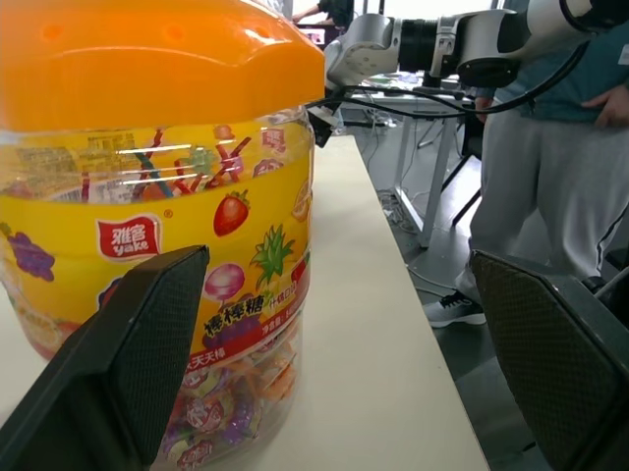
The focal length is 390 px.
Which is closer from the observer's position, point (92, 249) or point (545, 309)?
point (545, 309)

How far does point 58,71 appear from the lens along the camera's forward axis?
9.2 cm

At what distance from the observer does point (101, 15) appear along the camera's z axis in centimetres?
9.3

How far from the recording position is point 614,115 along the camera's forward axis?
829 millimetres

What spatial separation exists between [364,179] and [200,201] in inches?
18.71

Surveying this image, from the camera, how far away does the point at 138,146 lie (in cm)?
10.5

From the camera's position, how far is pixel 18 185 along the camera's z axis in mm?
105

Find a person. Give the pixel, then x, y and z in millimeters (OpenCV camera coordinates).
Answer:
(551, 147), at (568, -214, 918)

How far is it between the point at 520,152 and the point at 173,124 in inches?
40.46

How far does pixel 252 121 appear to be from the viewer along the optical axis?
11.7cm

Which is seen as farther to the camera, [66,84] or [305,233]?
[305,233]

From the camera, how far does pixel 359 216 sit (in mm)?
457

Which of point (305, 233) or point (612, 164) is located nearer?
point (305, 233)

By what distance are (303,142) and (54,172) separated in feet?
0.247

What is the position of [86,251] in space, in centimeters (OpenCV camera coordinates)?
(-6.4, 0.4, 10.9)

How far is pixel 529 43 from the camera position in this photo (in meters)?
0.347

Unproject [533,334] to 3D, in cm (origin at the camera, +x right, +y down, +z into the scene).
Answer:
(4.2, 1.9, 7.4)

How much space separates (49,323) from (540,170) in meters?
1.068
